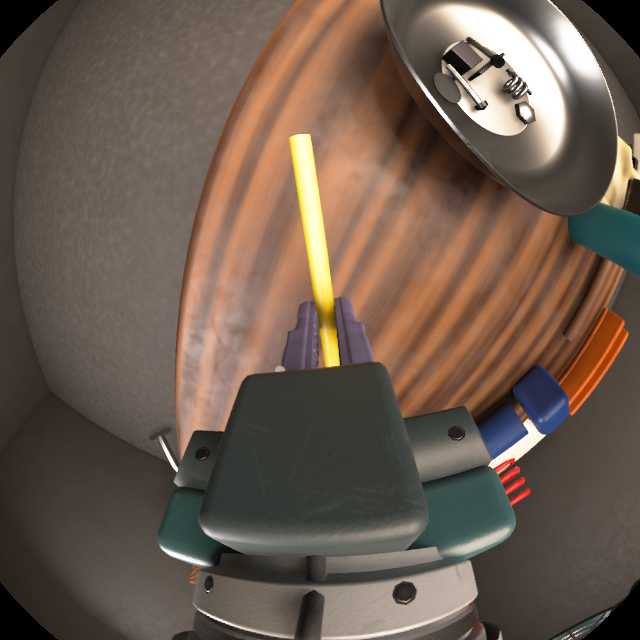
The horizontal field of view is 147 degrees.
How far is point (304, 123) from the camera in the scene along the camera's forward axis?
0.178 meters

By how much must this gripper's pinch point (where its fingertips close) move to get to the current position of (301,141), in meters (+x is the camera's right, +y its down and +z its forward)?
(-0.014, -0.088, -0.060)

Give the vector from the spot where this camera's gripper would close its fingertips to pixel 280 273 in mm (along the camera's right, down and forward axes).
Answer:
(-44, -41, 80)

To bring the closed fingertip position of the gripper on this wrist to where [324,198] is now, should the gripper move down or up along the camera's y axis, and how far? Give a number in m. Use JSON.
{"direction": "up", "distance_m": 0.107}

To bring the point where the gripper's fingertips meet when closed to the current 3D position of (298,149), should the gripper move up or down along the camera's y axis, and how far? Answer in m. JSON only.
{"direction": "up", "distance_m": 0.084}

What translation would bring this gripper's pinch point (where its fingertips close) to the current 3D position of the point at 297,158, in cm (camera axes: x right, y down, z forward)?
(-1.6, -8.0, -5.5)

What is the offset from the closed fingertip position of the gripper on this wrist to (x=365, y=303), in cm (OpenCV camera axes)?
(4.5, -1.1, 9.5)

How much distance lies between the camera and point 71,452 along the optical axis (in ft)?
4.315

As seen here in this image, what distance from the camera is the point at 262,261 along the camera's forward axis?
24.3 cm

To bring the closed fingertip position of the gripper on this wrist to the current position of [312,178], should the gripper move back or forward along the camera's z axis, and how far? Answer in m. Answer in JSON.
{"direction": "back", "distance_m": 0.049}

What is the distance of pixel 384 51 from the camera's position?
134 mm

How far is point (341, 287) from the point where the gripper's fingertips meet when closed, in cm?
9.3

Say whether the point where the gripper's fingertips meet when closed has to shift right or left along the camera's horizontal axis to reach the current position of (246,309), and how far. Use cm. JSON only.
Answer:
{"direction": "left", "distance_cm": 8.6}

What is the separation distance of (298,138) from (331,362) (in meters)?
0.144

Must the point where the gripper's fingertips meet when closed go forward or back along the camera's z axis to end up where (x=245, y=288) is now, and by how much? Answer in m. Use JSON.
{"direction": "forward", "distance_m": 0.088}

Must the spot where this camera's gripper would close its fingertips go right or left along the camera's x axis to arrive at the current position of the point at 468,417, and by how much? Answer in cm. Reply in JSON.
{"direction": "right", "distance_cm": 3.5}

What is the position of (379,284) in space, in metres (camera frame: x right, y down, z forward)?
(0.062, -0.037, 0.253)

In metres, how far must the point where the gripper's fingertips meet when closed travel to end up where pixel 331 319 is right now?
0.012
